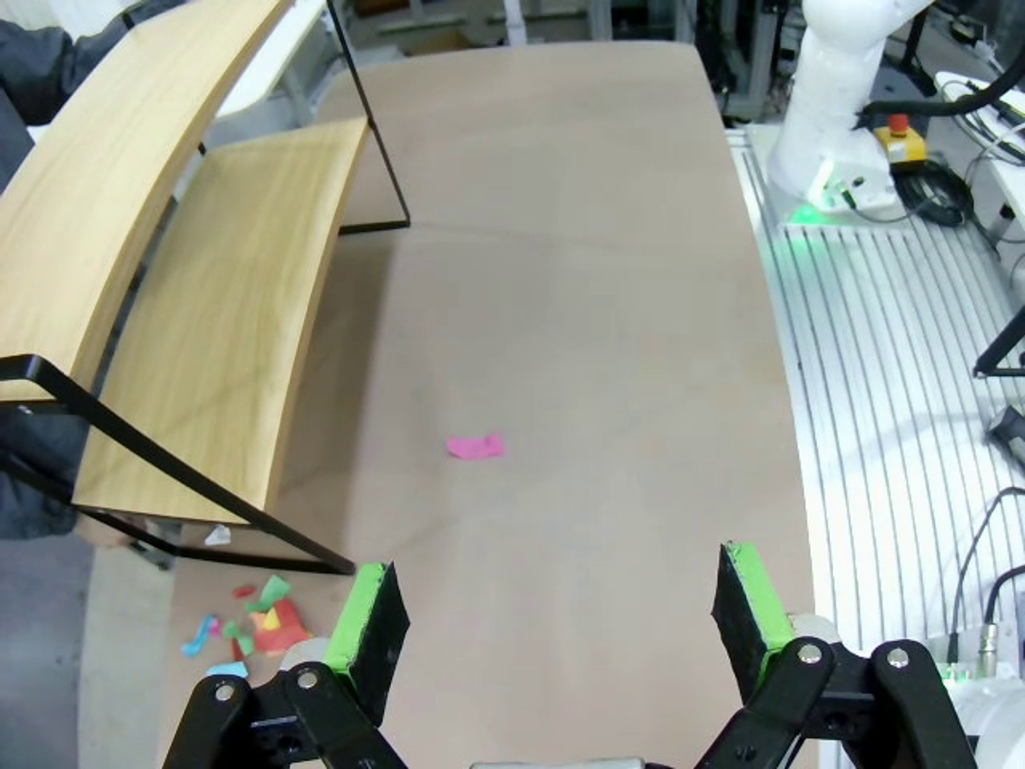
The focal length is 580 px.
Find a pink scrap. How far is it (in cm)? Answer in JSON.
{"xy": [474, 446], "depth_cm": 52.4}
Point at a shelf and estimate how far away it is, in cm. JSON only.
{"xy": [176, 273], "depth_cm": 45.5}
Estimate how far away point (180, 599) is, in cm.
48.2
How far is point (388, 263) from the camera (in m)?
0.638
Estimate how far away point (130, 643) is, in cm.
130.7
